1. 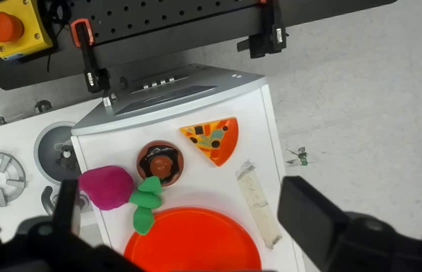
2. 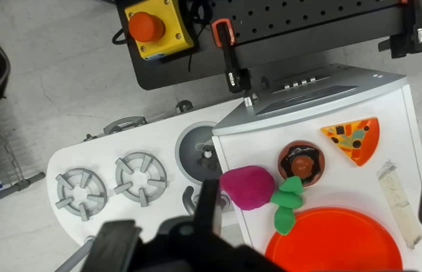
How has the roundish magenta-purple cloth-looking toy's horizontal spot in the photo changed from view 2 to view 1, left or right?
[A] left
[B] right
A
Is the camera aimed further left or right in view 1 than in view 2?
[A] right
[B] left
A
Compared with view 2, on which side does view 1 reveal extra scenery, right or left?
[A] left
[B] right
B
